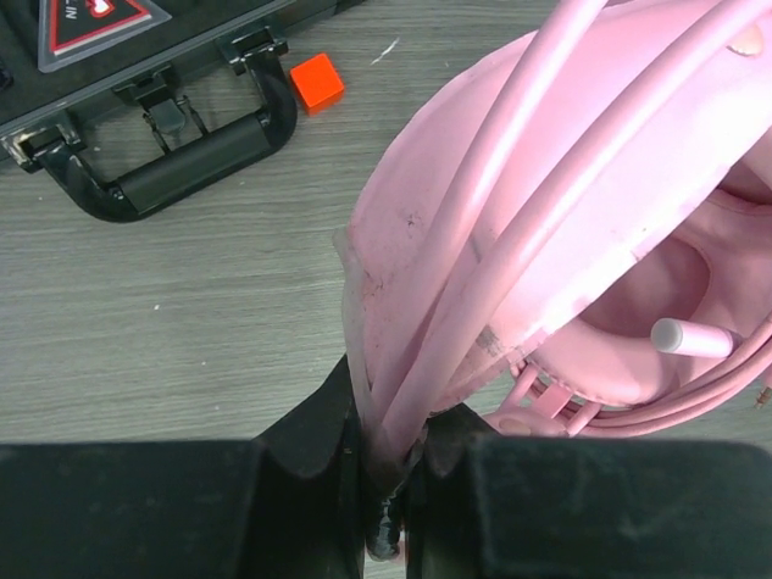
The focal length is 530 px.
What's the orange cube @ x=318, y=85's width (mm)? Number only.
27
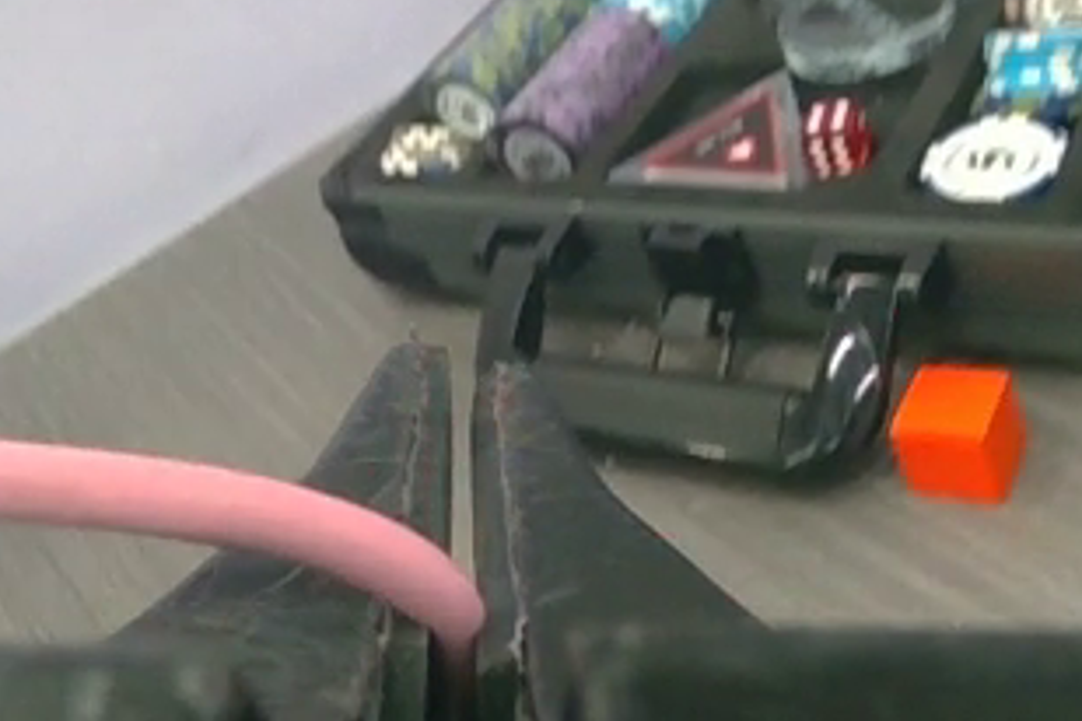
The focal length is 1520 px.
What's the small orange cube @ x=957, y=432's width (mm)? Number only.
35
